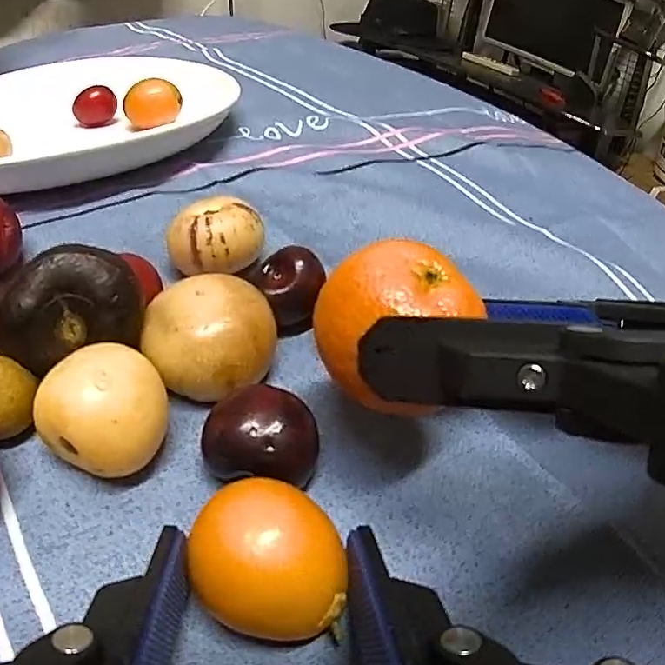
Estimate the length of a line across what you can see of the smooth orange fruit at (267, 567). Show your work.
Actual span ≈ 3.7 cm
Edges: (267, 478), (267, 641)
Apparent span = 641 - 478 = 163 px
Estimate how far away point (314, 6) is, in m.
1.160
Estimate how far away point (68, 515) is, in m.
0.142
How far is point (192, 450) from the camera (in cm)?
16.1
